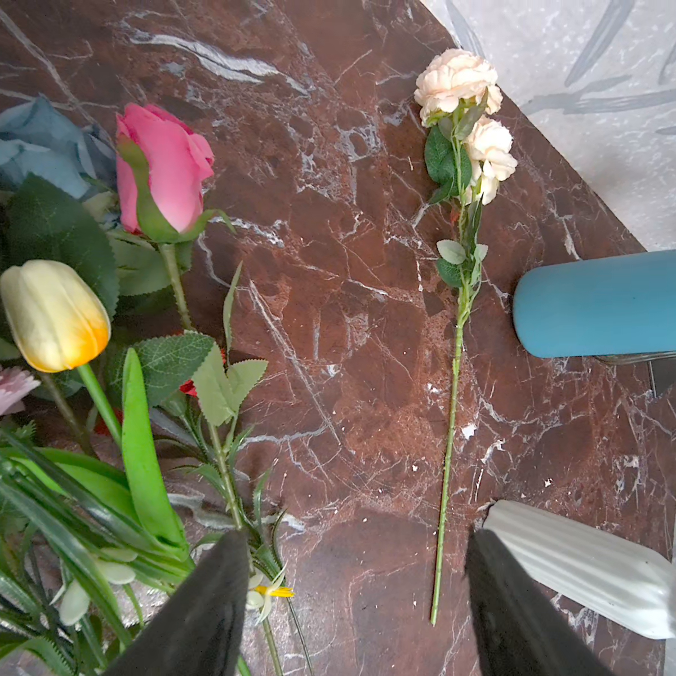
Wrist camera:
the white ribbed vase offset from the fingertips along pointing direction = 12.6 centimeters
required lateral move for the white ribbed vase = right
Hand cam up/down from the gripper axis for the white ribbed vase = down
